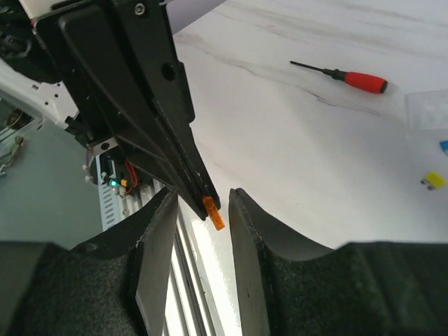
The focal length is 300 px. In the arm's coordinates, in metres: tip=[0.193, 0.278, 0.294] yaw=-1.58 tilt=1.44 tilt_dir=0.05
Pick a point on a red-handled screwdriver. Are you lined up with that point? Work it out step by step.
Red-handled screwdriver: pixel (362, 81)
Spot straight below the gripper: (208, 202)
Error right in the image ≈ 0.142 m
Error up in the image ≈ 0.253 m
Image right, in the arm's axes = (cos(yaw), sin(yaw)) = (cos(-1.58), sin(-1.58)) = (-0.009, -1.000)
Image up, in the arm's axes = (-sin(yaw), cos(yaw)) = (1.000, -0.009)
Move = error right × image right + error up × image up = 0.142 × (-0.009, -1.000) + 0.253 × (1.000, -0.009) = (0.252, -0.144) m
Goal = tip + move = (0.193, 0.278) + (0.252, -0.144) = (0.445, 0.134) m
Distance to move = √(0.252² + (-0.144)²) = 0.290 m
Lined up (within 0.02 m)? 0.290 ≥ 0.02, so no
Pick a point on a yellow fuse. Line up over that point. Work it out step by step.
Yellow fuse: pixel (434, 178)
Spot straight below the gripper: (208, 202)
Error right in the image ≈ 0.182 m
Error up in the image ≈ 0.098 m
Image right, in the arm's axes = (cos(yaw), sin(yaw)) = (cos(-1.58), sin(-1.58)) = (-0.009, -1.000)
Image up, in the arm's axes = (-sin(yaw), cos(yaw)) = (1.000, -0.009)
Move = error right × image right + error up × image up = 0.182 × (-0.009, -1.000) + 0.098 × (1.000, -0.009) = (0.096, -0.183) m
Goal = tip + move = (0.193, 0.278) + (0.096, -0.183) = (0.289, 0.095) m
Distance to move = √(0.096² + (-0.183)²) = 0.207 m
Lined up before moving (within 0.02 m)? 0.207 ≥ 0.02, so no
